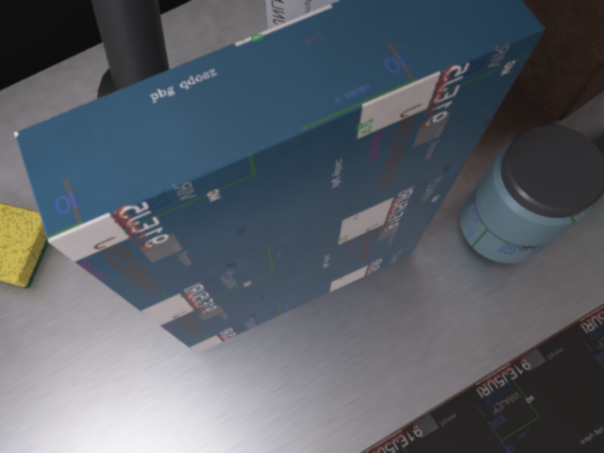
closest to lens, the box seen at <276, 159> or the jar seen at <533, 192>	the box
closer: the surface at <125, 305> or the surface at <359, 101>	the surface at <359, 101>
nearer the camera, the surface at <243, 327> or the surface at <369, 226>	the surface at <369, 226>
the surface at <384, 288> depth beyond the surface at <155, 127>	28 cm
